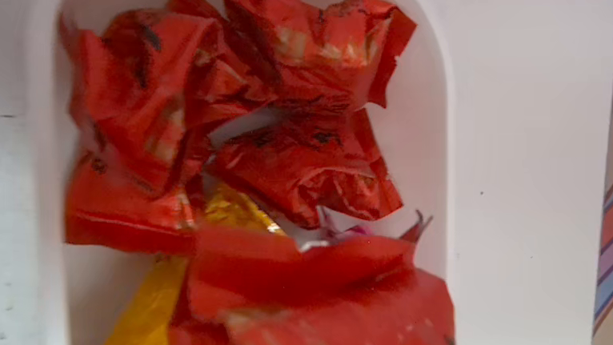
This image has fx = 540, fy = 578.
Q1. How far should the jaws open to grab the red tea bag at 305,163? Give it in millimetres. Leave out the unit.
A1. 47

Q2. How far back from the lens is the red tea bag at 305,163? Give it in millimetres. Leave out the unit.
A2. 224

